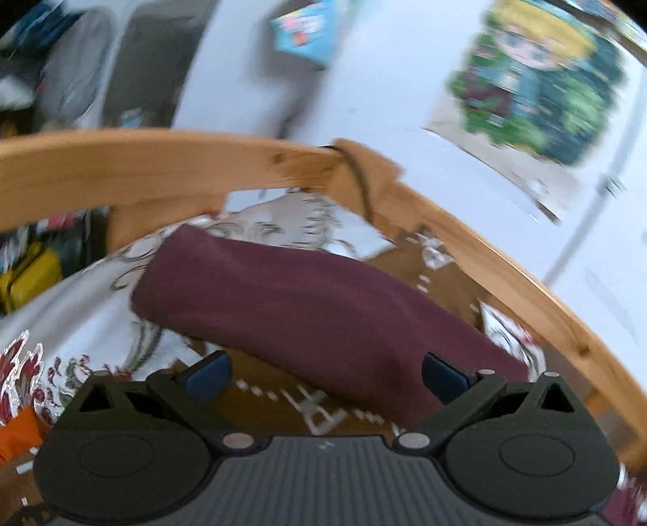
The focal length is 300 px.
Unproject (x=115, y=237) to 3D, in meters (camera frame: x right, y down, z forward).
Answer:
(-0.162, -0.033, 0.186)

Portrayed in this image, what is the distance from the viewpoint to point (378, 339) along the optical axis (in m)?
0.185

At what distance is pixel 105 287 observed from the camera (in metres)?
0.151

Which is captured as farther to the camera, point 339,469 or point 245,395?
point 245,395

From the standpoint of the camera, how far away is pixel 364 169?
390 millimetres

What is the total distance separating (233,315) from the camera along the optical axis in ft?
0.523

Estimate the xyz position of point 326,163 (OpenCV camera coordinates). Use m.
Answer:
(-0.001, -0.155, 0.379)

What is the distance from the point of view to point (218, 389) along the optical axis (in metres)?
0.118

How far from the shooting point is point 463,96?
36.2cm

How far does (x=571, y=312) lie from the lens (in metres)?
0.318

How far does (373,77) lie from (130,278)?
476mm

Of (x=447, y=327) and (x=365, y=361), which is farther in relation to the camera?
(x=447, y=327)

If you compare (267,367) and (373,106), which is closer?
(267,367)

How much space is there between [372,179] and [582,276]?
0.359 m

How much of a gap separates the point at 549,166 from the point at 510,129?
79 mm

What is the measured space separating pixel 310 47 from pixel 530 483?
45.2 cm

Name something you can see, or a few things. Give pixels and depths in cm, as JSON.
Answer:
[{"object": "maroon garment", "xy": [307, 299], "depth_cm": 18.4}]

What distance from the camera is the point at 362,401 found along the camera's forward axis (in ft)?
0.559
